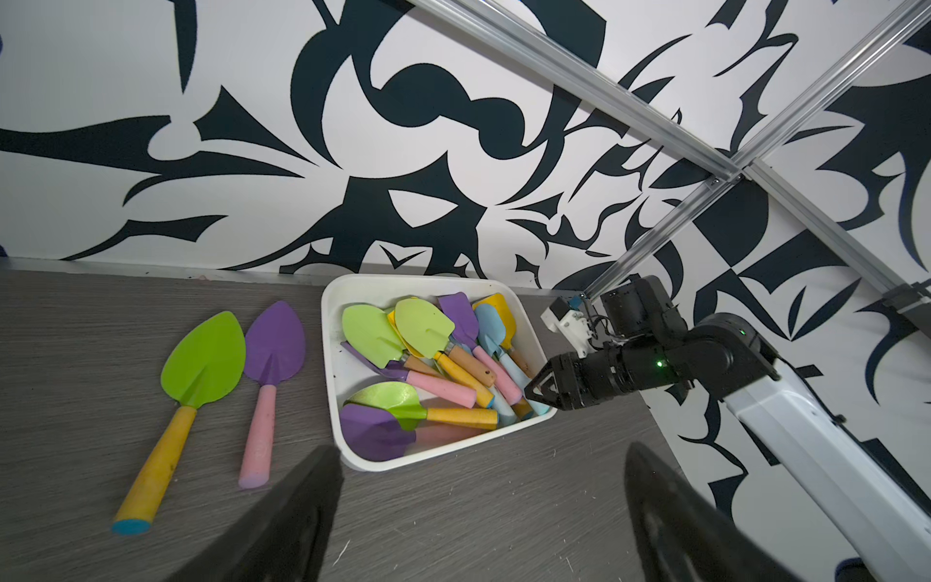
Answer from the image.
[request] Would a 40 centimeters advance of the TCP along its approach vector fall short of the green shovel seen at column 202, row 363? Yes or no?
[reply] no
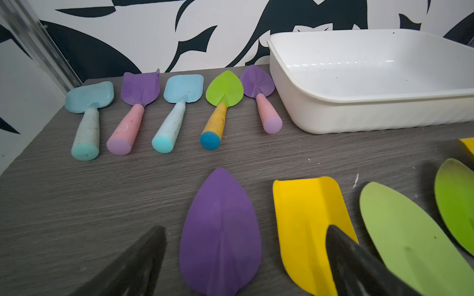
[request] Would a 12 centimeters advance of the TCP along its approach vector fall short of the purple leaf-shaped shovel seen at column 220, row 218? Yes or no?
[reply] no
